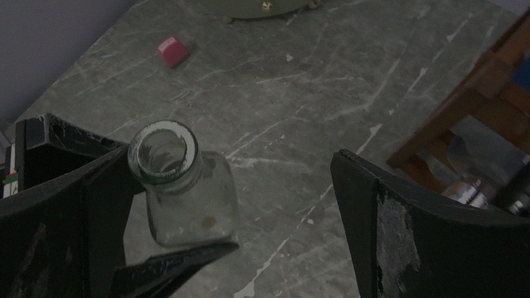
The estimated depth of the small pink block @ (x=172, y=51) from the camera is 543 millimeters.
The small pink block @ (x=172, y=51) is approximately 44 millimeters in width.
